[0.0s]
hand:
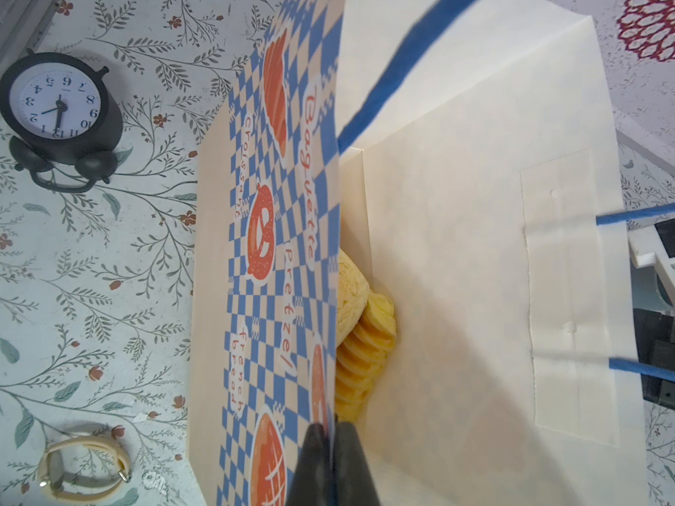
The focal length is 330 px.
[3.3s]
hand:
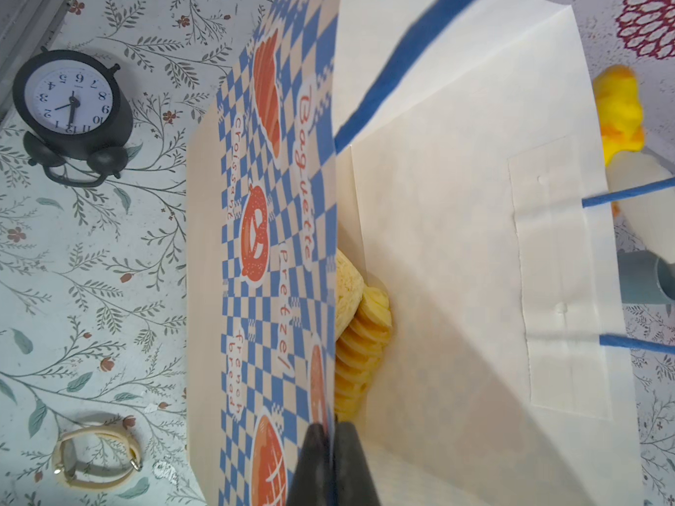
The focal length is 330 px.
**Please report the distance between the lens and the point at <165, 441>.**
323 mm

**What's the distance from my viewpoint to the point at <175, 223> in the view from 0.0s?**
349 mm

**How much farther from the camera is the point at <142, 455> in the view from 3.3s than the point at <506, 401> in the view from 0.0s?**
104 mm

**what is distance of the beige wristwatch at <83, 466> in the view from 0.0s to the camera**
300 mm

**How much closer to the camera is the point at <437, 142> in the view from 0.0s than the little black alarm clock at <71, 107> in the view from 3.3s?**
56 mm

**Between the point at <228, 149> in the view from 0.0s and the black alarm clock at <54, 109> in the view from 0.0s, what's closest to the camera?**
the point at <228, 149> in the view from 0.0s

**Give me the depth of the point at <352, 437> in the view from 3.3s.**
86 mm

